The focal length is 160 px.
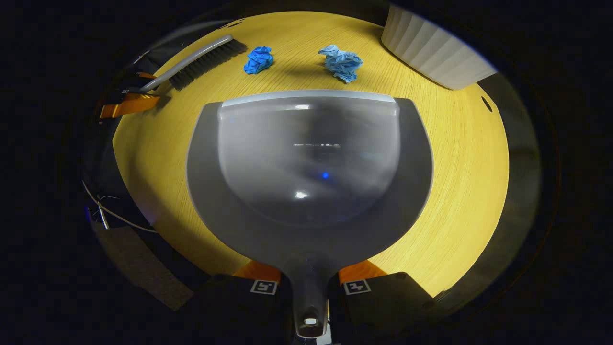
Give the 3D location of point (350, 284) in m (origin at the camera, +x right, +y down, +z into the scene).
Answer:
(0.024, 0.068, 0.062)

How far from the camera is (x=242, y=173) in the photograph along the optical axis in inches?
5.85

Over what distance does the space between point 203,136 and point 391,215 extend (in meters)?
0.202

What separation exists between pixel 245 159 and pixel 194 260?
207 mm

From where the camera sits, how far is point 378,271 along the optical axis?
73 millimetres

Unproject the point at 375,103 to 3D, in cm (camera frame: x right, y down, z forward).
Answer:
(7.3, -8.9, 13.6)

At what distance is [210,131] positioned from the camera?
0.444ft

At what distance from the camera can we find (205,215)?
103mm

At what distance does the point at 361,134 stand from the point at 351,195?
0.070m

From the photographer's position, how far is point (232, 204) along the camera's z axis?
0.453 feet

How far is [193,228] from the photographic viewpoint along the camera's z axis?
15.6 centimetres

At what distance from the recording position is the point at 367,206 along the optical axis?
0.144 m

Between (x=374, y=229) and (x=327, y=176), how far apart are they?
7.1 cm

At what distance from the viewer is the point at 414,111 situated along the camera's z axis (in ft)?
0.394

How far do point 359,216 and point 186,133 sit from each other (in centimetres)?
25.0

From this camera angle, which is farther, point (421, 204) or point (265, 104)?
point (265, 104)

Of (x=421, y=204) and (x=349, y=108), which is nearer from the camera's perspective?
(x=421, y=204)

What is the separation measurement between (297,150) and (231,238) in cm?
10.9

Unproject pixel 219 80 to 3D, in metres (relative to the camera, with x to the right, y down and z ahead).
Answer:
(-0.133, -0.163, 0.157)

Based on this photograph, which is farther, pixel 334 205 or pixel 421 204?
pixel 334 205

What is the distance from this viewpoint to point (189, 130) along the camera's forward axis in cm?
15.7
